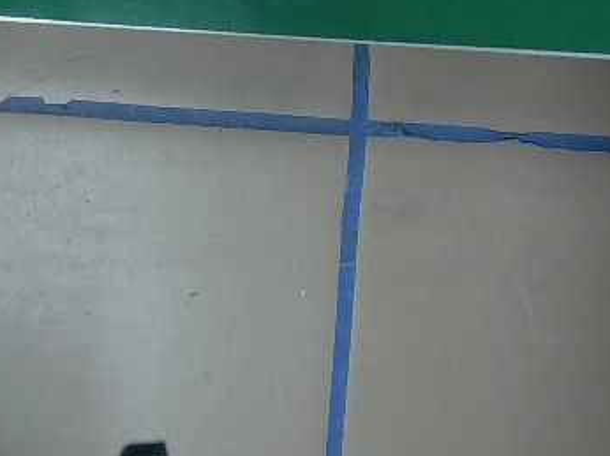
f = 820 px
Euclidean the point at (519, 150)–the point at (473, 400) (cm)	16.2
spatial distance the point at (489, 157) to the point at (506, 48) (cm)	10.0
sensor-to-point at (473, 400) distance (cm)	52.5
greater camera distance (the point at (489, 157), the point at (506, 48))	point at (489, 157)
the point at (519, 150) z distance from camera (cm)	49.2
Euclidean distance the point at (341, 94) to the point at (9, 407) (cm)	29.3
